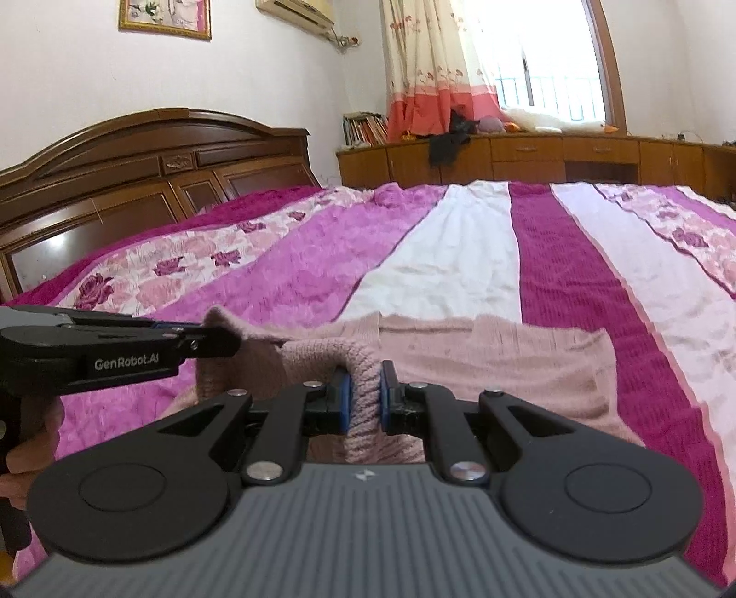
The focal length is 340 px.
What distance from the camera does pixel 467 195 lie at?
132.7cm

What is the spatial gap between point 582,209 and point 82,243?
155.2 centimetres

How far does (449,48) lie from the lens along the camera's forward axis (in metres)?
2.112

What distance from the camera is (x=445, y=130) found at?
7.333 ft

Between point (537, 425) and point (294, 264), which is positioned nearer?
point (537, 425)

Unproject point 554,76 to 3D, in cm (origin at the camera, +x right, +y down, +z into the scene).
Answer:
(160.2, -179.3, 218.5)

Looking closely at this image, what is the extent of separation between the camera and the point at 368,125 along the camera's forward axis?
261.5 centimetres

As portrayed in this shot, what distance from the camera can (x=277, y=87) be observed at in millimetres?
1864

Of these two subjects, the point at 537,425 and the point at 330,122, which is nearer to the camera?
the point at 537,425

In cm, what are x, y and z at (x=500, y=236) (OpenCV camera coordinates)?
(31.5, -12.0, 75.9)

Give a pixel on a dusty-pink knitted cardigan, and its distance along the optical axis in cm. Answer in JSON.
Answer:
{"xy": [506, 359], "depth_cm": 35.1}

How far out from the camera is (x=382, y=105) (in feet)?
8.652

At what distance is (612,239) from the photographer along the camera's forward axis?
2.024ft

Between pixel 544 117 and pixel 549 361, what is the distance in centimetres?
246.9

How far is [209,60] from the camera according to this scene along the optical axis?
4.402 feet

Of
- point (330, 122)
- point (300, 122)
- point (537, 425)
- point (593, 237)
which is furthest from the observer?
point (330, 122)

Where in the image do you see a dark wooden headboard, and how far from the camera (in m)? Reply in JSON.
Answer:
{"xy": [152, 170], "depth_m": 1.122}

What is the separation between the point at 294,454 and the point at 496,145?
248.2cm

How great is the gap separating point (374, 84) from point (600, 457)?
3.107 m
